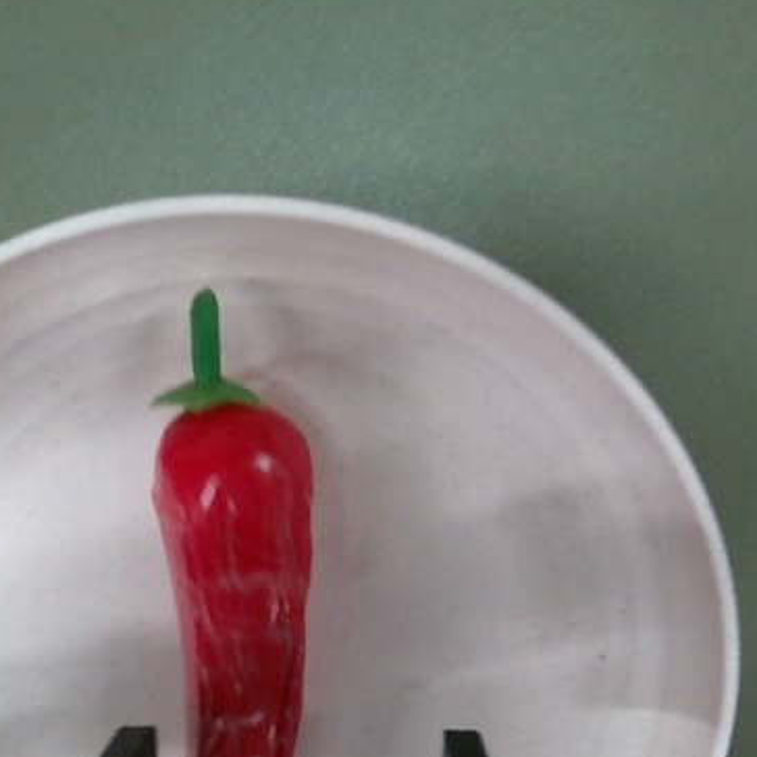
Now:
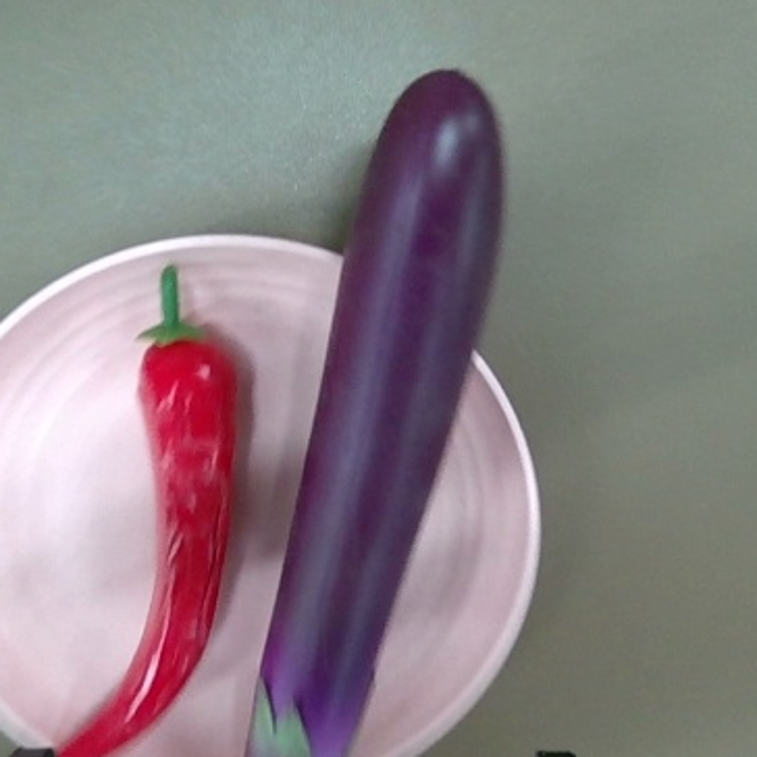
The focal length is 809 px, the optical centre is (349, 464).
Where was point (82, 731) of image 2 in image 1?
out of view
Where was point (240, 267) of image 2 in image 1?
[298, 258]
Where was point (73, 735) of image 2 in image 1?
out of view
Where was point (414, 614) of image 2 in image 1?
out of view
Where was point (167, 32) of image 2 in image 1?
out of view
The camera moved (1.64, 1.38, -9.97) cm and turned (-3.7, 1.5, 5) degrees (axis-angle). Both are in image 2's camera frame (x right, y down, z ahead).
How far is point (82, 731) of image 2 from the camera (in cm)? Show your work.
Same point in image 1: out of view, so can't triangulate
Estimated depth ≈ 27.6 cm
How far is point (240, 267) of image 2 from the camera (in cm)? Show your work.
Same point in image 1: (298, 258)
Lens distortion: small
Without the rotation = (298, 258) rotated by (3.7, -1.5, -5) degrees = (255, 207)
Disparity in y = 207 - 267 = -60 px
Pixels from centre = 207 - 464 = -257 px
Depth = (focal length × move down - pixels from centre × move ahead) / disparity = (809 × 1.38 - (-257) × (-9.97)) / (-60) = (1116.42 - 2562.29) / (-60) = -1445.87 / (-60) = 24.1 cm
